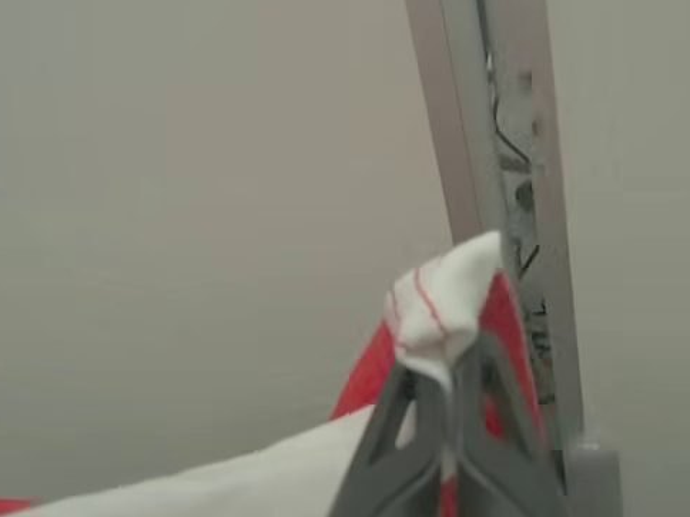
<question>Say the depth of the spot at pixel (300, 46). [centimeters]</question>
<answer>41.9 cm.</answer>
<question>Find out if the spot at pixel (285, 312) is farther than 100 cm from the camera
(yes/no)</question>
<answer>No.</answer>
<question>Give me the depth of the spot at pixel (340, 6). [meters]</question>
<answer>Roughly 0.400 m from the viewpoint.</answer>
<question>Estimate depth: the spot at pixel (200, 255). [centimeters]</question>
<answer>Looks like 51.9 cm.</answer>
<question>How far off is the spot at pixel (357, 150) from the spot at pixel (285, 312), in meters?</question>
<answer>Close to 0.142 m.</answer>
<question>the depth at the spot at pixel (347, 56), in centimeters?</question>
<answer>Somewhere near 41.2 cm.</answer>
